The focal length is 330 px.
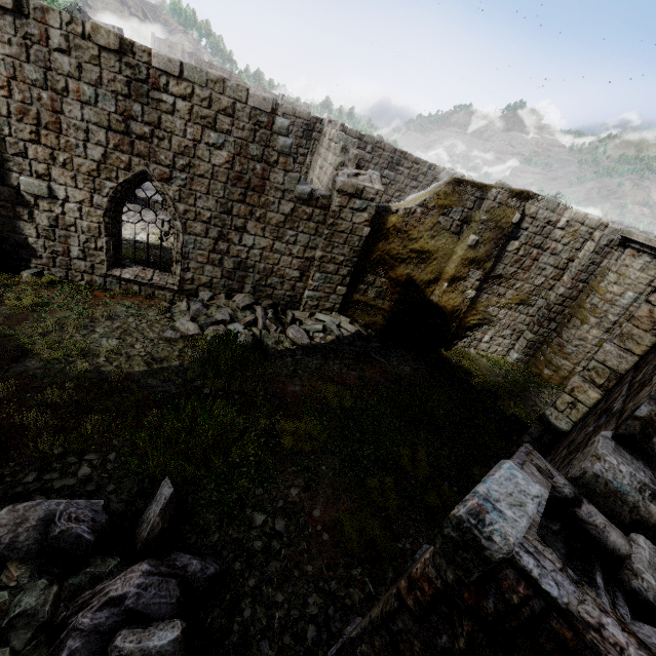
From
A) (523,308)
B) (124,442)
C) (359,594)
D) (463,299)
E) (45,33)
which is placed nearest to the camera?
(359,594)

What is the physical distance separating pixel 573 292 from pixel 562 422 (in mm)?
10008

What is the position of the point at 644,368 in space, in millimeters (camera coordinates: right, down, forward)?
(3513, 440, 3661)

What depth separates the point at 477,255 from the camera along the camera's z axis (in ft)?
37.0

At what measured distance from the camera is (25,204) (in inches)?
345

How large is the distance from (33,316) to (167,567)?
7617 mm

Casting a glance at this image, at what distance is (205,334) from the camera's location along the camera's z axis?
8.67 meters

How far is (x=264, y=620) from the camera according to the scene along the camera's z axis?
4.30m

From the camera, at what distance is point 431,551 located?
146cm

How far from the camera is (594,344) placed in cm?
1262

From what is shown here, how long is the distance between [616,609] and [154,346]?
9.14m

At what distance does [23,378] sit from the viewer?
6525 millimetres

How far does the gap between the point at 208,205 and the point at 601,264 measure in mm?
14070

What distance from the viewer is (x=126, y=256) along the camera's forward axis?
40.7ft

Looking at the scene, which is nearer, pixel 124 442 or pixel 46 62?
pixel 124 442

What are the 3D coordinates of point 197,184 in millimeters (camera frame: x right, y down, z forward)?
(-3642, -4021, 9145)

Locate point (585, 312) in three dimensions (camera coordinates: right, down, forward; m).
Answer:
(9.83, -0.60, 12.57)

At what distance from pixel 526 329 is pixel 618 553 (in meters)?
14.0

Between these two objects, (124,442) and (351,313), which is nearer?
(124,442)

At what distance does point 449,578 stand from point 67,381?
798cm

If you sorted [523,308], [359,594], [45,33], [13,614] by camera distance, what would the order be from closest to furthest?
[13,614] < [359,594] < [45,33] < [523,308]

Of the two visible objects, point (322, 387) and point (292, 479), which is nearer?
point (292, 479)

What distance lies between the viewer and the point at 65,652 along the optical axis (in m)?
3.15
